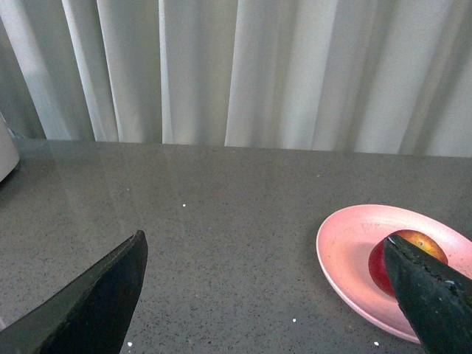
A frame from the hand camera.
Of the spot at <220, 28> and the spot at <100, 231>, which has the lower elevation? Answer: spot at <100, 231>
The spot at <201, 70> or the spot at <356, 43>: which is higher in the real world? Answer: spot at <356, 43>
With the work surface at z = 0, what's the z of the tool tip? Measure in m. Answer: 0.242
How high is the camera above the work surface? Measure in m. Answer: 0.313
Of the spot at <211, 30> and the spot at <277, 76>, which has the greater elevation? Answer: spot at <211, 30>
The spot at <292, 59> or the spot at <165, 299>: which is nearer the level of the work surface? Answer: spot at <165, 299>
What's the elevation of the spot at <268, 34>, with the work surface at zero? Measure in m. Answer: 0.256
